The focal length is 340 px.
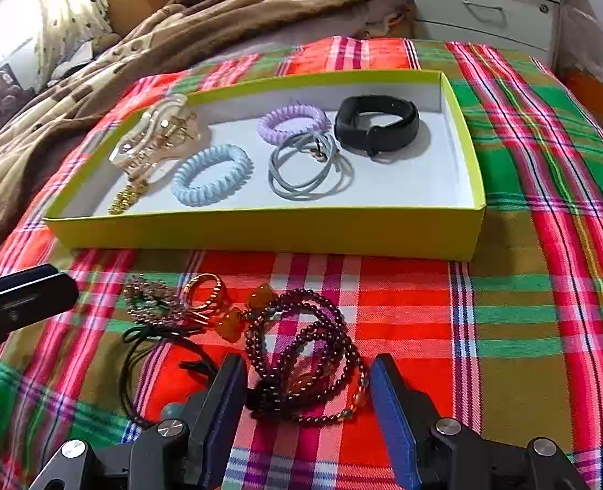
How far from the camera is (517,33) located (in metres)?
0.57

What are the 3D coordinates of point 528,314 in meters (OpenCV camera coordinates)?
(0.101, 0.028, 0.122)

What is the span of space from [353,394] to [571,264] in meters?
0.13

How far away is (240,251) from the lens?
6.96 inches

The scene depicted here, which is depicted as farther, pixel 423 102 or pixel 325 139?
pixel 423 102

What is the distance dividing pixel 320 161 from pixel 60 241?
204mm

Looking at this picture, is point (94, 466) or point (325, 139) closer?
point (94, 466)

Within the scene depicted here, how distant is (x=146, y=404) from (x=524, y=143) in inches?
10.82

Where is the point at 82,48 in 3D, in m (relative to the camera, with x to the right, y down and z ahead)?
(-1.562, -1.462, 1.736)

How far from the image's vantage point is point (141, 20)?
159.7 centimetres

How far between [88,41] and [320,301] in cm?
273.3

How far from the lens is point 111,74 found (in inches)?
28.52

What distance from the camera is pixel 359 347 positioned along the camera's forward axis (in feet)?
0.43

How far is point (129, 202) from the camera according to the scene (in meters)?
0.23

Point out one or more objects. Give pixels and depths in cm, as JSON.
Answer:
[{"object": "shallow yellow-green box", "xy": [276, 232], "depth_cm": 15.5}]

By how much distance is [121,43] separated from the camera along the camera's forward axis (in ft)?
3.54

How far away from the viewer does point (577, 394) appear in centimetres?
9.3

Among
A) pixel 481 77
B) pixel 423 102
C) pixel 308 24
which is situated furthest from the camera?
pixel 308 24
